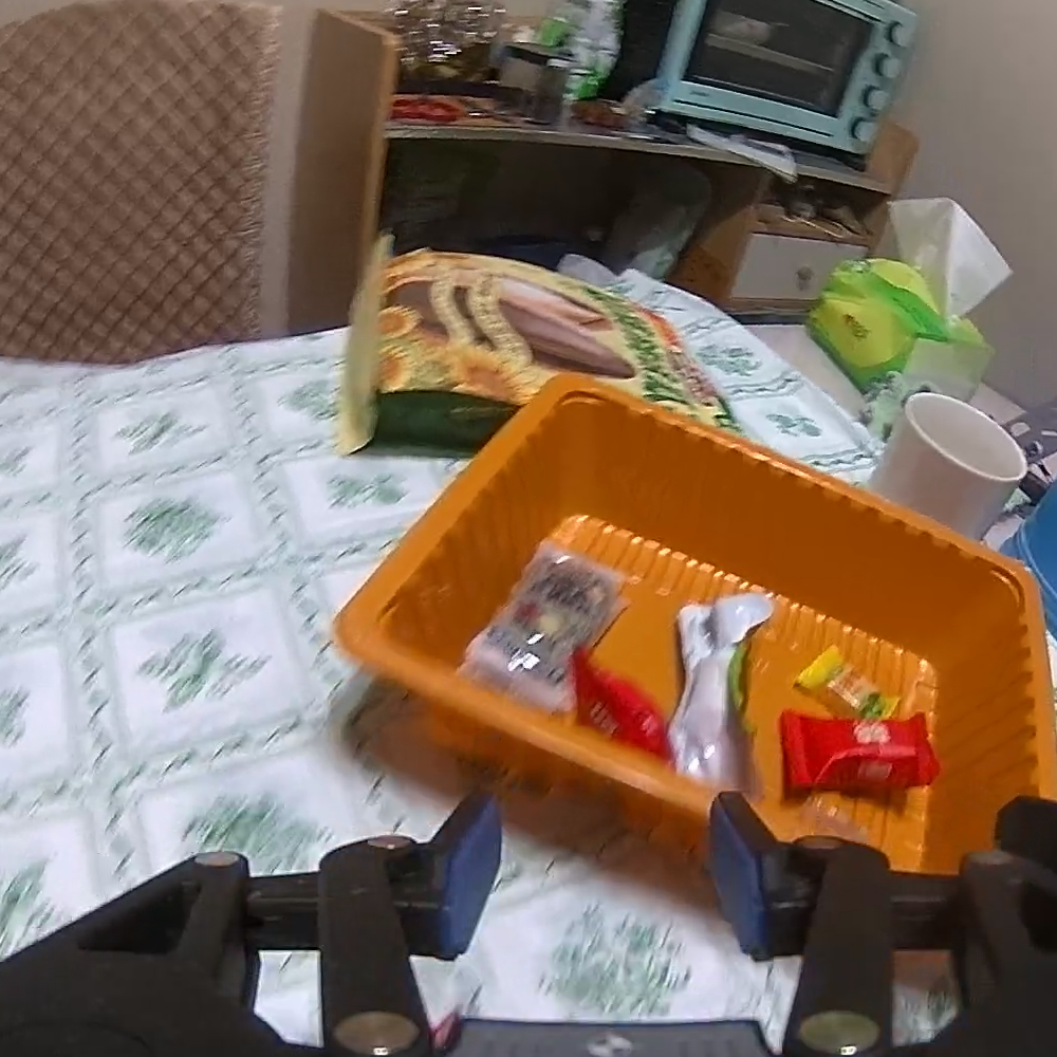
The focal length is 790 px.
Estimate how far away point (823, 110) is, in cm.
106.8
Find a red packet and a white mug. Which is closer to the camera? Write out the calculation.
Red packet: pixel (827, 756), depth ≈ 31.3 cm
White mug: pixel (949, 464), depth ≈ 39.8 cm
Depths: 31.3 < 39.8
Closer to the camera: red packet
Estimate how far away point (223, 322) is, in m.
0.924
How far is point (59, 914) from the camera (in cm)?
21.0
